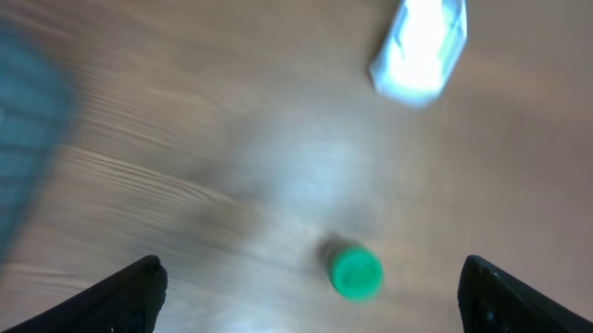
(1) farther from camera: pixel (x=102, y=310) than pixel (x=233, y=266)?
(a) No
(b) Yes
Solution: a
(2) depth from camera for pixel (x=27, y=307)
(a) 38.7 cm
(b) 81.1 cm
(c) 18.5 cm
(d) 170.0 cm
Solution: a
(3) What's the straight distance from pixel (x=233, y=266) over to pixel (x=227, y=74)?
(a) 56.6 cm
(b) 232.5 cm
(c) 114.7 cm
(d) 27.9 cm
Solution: d
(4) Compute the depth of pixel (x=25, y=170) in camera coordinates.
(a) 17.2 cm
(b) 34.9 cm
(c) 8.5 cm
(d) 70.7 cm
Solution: b
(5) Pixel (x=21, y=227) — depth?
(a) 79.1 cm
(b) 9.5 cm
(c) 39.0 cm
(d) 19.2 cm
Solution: c
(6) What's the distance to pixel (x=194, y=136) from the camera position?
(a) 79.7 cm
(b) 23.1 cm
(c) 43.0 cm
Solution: c
